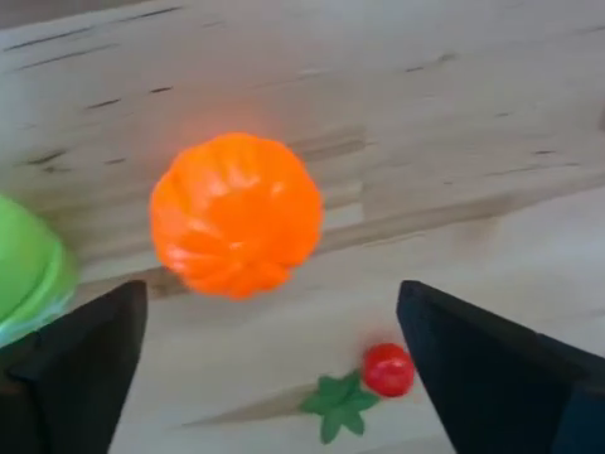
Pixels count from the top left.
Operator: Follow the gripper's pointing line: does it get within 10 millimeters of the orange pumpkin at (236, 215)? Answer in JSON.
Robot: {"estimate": false}
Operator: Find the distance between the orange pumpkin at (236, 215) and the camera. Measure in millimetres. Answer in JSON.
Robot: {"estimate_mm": 108}
